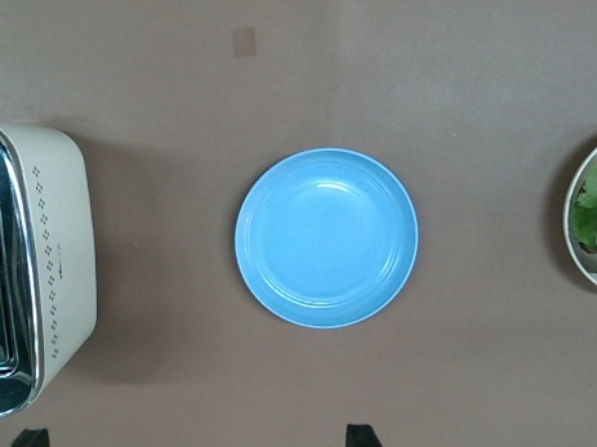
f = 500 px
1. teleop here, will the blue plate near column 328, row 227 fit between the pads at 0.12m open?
No
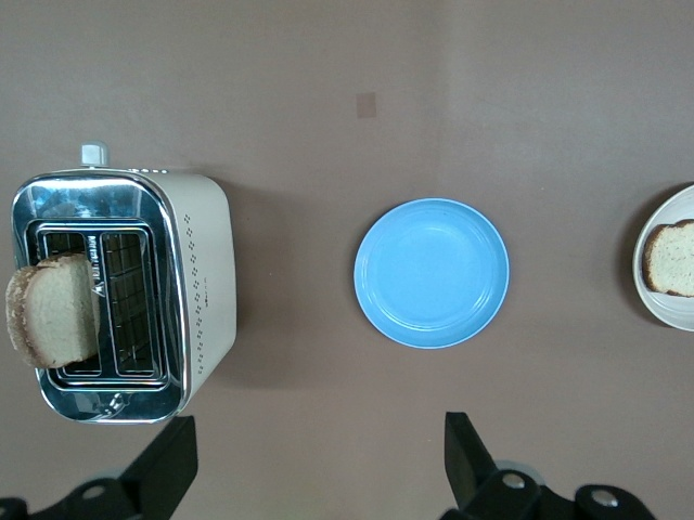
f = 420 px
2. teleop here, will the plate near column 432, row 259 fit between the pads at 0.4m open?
Yes
